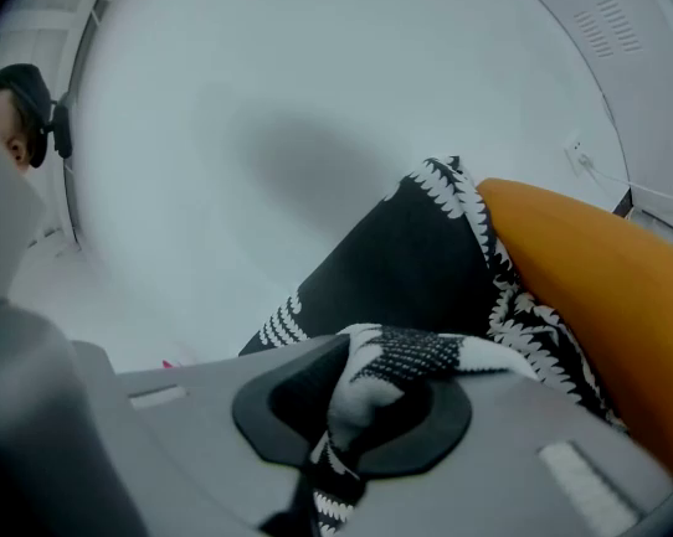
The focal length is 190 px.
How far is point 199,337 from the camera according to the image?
1000 mm

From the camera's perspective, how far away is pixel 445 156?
300 millimetres

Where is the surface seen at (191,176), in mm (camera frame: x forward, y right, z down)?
(457, -443, -259)

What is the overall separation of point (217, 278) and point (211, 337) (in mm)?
511

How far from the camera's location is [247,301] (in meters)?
0.672

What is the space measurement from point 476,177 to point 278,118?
1.480 ft

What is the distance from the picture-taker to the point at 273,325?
0.628 m

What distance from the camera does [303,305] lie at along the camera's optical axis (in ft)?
1.694

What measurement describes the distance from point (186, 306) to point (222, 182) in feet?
2.436

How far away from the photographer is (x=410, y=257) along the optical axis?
0.340m

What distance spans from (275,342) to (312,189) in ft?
1.730

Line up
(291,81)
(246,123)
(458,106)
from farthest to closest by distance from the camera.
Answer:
(246,123), (291,81), (458,106)

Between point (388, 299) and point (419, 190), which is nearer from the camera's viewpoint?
point (419, 190)

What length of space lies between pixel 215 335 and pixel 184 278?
35.3cm

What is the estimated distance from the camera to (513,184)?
8.19 inches

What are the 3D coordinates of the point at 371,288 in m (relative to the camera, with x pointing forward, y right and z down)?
(0.401, 0.076, 0.044)

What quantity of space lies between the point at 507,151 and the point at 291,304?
26.42 inches

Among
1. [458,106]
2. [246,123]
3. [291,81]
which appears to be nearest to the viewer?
[458,106]

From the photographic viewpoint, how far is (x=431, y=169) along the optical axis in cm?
28.1

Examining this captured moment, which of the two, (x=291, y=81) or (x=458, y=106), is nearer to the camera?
(x=458, y=106)

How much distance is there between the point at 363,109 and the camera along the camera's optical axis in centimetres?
29.2

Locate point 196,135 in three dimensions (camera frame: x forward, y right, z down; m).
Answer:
(0.387, -0.401, -0.350)
